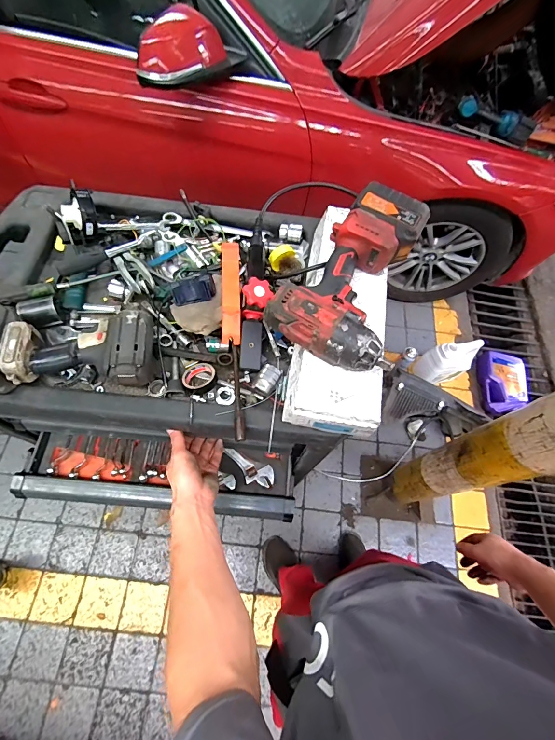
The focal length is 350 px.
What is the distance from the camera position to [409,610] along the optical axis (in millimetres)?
418

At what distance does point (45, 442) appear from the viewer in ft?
2.469

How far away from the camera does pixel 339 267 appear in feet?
1.750

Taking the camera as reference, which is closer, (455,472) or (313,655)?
(313,655)

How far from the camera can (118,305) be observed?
0.639 meters

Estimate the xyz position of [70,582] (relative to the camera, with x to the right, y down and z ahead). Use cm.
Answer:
(-74.6, 76.5, 127.5)

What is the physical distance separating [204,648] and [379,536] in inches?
47.33

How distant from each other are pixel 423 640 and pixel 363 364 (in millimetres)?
308

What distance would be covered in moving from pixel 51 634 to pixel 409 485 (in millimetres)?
1331

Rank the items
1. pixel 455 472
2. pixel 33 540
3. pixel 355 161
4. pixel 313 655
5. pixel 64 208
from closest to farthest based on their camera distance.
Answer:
pixel 313 655 < pixel 64 208 < pixel 455 472 < pixel 33 540 < pixel 355 161

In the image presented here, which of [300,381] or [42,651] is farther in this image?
[42,651]

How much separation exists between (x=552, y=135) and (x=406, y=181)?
0.525 meters

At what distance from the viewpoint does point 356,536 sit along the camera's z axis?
137.8cm

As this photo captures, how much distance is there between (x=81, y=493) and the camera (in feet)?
2.353

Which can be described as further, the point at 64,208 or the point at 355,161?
the point at 355,161

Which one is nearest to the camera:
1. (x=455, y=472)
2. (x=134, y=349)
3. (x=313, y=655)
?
(x=313, y=655)

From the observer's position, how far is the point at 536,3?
3.429 feet

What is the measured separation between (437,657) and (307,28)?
208.2cm

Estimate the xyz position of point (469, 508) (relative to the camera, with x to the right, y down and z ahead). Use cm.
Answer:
(80.2, 57.8, 147.7)

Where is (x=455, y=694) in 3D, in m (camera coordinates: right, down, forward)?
(0.136, 0.248, 0.270)

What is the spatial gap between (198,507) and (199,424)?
122 mm

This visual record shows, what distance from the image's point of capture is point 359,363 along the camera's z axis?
484mm

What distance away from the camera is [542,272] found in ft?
6.857
